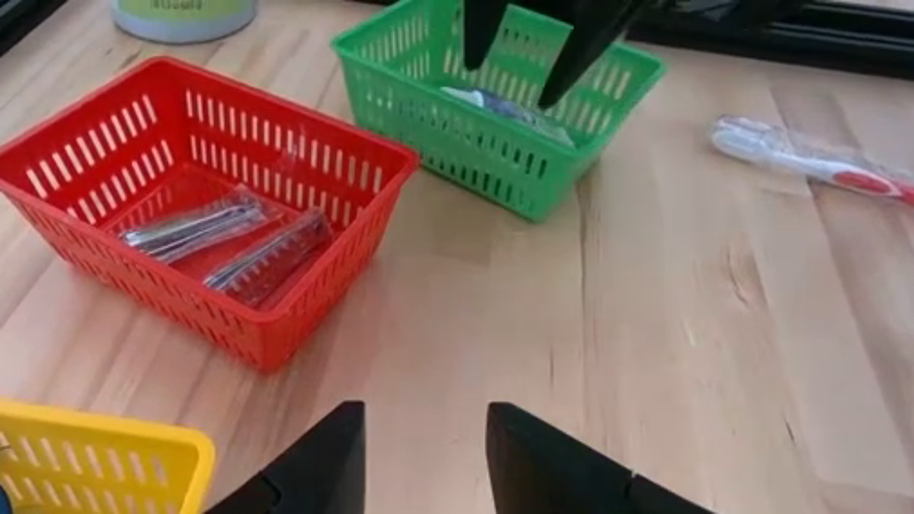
1. For alignment with the red bin seen at (181, 127), what lateral step should the arm take? In inches, please. Use a full sentence.
With respect to the gripper tips, the lateral displacement of the red bin seen at (181, 127) is 4.5 inches left.
2. How far left or right, up or down, and forward or back must the fingertips move to reach the yellow bin seen at (66, 475)? In inches, please. Use a full sentence.
To touch the yellow bin seen at (66, 475), the robot must shift its gripper 4.3 inches left, 2.0 inches down and 2.5 inches forward.
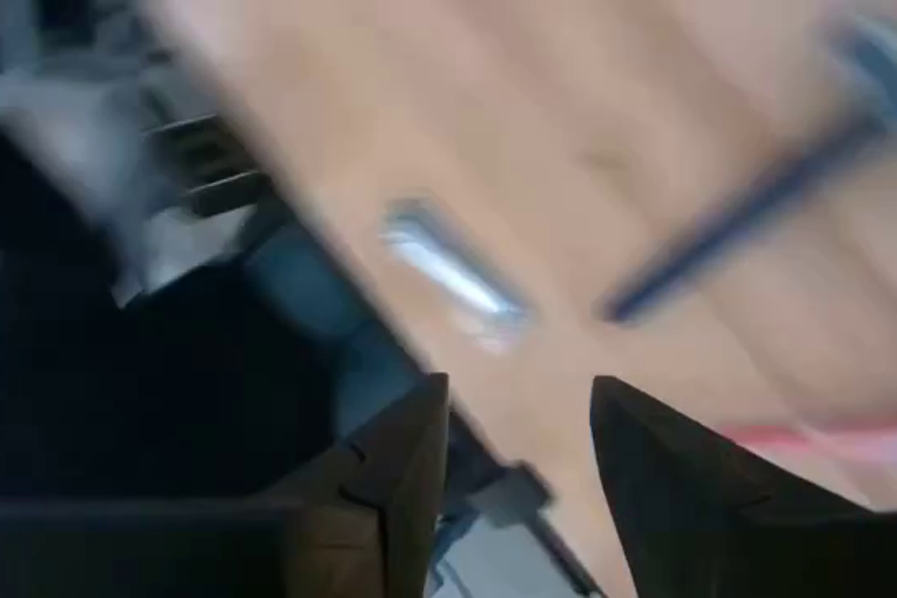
3. For alignment with the silver tube seen at (449, 284), what lateral step should the arm take? In inches, please. Use a full sentence.
With respect to the gripper tips, the lateral displacement of the silver tube seen at (449, 284) is 1.0 inches left.
4. How far left or right, up or down, and forward or back must the fingertips move to reach the razor seen at (733, 216)? In inches, please. Use a full sentence.
To touch the razor seen at (733, 216), the robot must shift its gripper 2.6 inches right, 0.9 inches up and 2.5 inches forward.
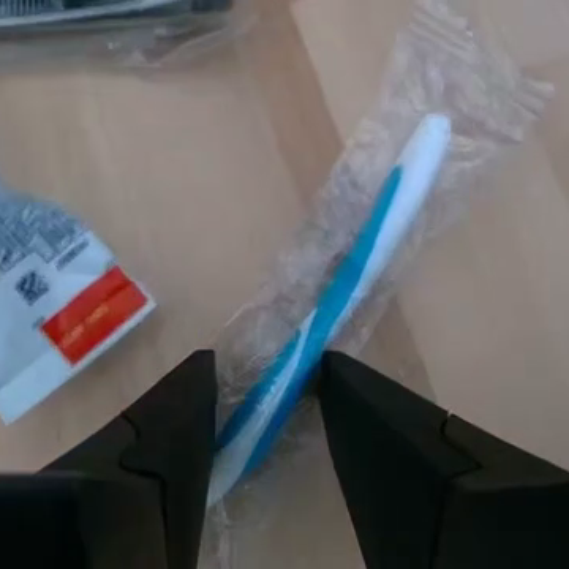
5. For alignment with the wrapped blue toothbrush seen at (339, 316), what lateral step should the arm take? In inches, please. Use a full sentence.
With respect to the gripper tips, the lateral displacement of the wrapped blue toothbrush seen at (339, 316) is 0.6 inches right.
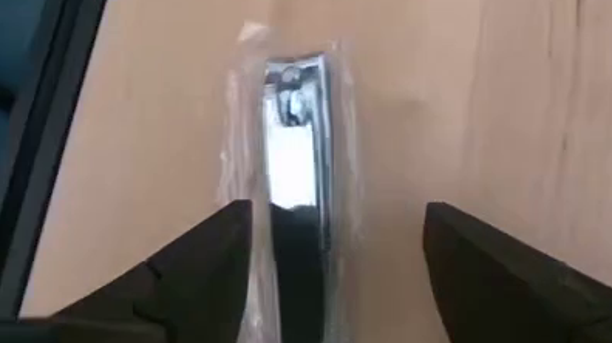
6. For alignment with the wrapped nail clipper seen at (294, 187), what lateral step should the arm take? In inches, please. Use a full sentence.
With respect to the gripper tips, the lateral displacement of the wrapped nail clipper seen at (294, 187) is 0.5 inches left.
